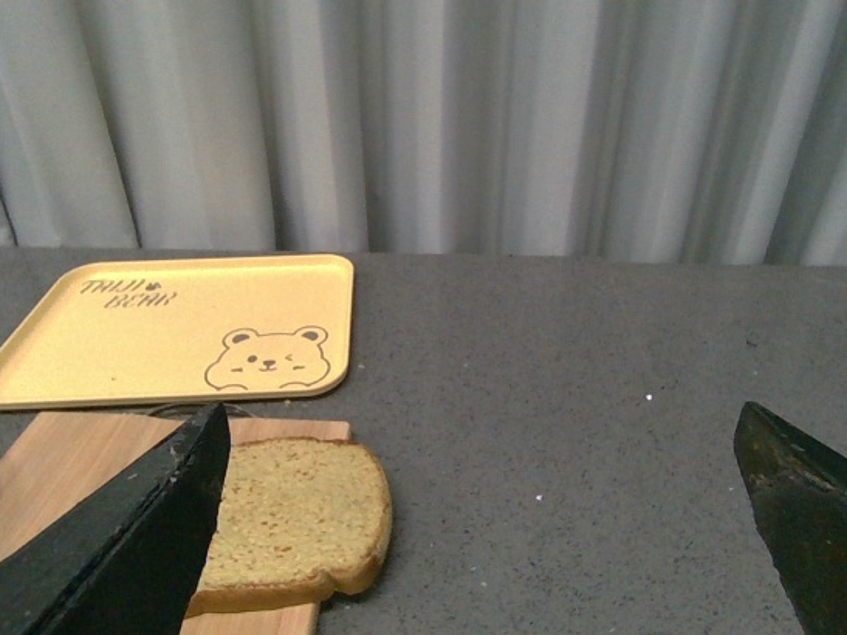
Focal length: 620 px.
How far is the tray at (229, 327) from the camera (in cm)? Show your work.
True size ~ 30.9 cm
Opposite edges: (7, 338), (349, 324)
Apparent size = sqrt((349 - 7)**2 + (338 - 324)**2) = 342 px
Distance = focal length * true size / apparent size = 620 * 30.9 / 342 = 56.0 cm
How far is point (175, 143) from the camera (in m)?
0.651
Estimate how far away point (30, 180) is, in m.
0.681
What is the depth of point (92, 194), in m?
0.685
